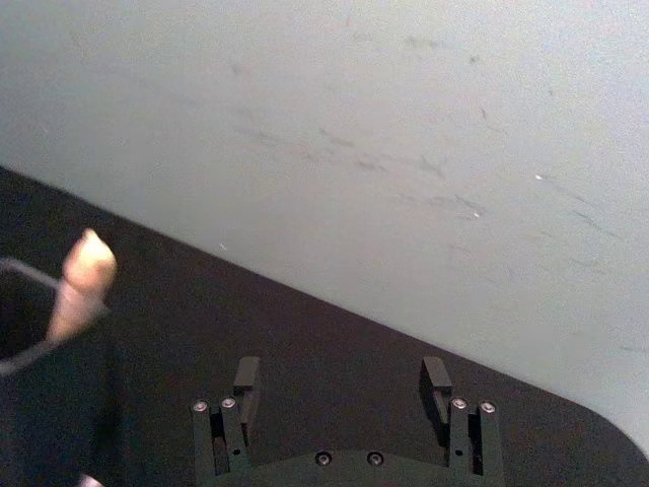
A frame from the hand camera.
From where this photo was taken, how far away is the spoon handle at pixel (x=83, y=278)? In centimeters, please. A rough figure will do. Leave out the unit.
16
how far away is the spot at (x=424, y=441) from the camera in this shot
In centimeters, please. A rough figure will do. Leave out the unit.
33
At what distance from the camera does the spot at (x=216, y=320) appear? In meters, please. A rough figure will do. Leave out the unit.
0.39
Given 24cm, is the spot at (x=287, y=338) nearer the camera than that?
nope
